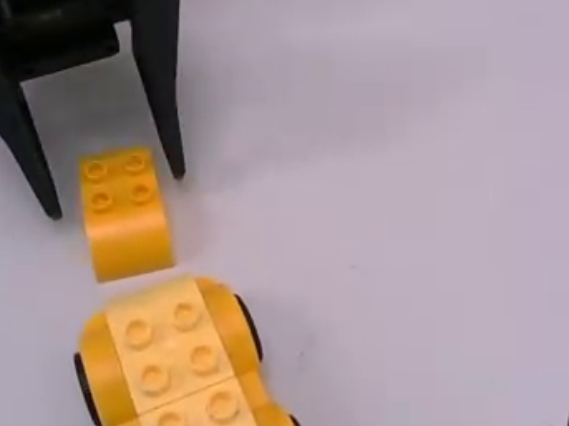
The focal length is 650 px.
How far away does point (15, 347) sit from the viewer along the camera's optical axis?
0.24 meters

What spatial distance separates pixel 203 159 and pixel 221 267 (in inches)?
2.29

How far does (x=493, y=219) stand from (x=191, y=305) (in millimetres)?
146

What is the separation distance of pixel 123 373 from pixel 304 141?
0.15m

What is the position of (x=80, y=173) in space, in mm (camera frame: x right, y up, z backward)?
(-85, 17, -265)

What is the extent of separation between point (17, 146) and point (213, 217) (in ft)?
0.28

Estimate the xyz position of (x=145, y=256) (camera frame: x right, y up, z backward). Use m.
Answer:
(-0.056, -0.017, -0.258)

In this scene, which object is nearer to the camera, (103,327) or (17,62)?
(103,327)

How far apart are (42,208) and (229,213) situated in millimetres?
82

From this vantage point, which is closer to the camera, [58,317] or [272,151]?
[58,317]

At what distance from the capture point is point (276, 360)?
24.8 centimetres

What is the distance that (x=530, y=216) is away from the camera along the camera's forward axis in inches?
11.51

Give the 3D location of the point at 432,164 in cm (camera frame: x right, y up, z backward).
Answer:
(6.8, 2.3, -30.7)

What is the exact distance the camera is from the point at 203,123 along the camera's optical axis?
31.4 cm

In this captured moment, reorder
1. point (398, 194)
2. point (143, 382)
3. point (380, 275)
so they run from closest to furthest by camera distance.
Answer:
point (143, 382) < point (380, 275) < point (398, 194)

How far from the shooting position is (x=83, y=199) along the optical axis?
257 millimetres

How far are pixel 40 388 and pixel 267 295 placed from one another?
0.299 ft

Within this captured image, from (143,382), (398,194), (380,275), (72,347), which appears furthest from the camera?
(398,194)

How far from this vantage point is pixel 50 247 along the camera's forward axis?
270mm

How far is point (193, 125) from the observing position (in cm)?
31.3

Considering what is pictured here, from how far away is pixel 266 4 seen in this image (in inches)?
14.55

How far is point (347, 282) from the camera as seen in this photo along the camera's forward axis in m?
0.27

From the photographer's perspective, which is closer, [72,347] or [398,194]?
[72,347]
